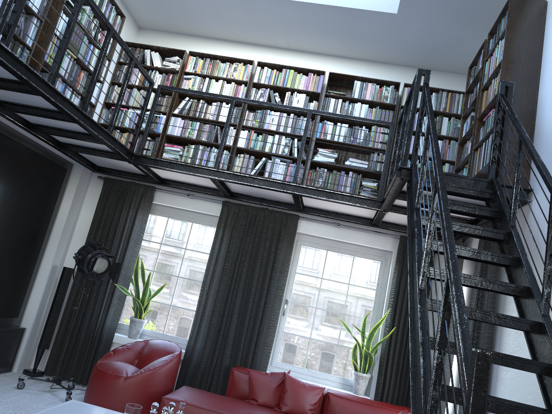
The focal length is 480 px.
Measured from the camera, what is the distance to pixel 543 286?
7.41 feet

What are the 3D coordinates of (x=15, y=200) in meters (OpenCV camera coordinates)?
(-2.69, 0.13, 4.94)

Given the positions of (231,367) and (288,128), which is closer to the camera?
(231,367)

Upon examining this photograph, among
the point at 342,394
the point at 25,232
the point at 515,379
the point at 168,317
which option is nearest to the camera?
the point at 515,379

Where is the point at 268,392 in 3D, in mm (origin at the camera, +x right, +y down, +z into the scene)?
(-71, 1992, 4645)

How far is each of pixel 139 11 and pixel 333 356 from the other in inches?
192

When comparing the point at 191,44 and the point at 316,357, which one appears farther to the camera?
the point at 191,44

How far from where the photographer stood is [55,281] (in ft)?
18.7

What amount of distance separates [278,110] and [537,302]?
3989mm

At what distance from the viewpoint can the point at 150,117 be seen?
16.9 feet

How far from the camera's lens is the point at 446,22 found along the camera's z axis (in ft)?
16.4

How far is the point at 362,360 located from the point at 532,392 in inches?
97.2

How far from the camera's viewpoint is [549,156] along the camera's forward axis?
3247 millimetres

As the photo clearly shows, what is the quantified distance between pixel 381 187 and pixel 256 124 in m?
1.81

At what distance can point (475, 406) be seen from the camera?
1238 millimetres

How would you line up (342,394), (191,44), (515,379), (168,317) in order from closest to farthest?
(515,379), (342,394), (168,317), (191,44)

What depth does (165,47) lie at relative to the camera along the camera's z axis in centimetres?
644

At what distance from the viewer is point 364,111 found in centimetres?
564

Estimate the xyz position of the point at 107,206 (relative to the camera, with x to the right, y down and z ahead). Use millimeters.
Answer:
(-2050, 230, 5813)

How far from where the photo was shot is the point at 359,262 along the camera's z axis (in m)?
5.60

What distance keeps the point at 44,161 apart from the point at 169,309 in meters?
2.20

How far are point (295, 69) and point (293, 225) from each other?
6.32 feet

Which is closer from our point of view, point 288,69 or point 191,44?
point 288,69
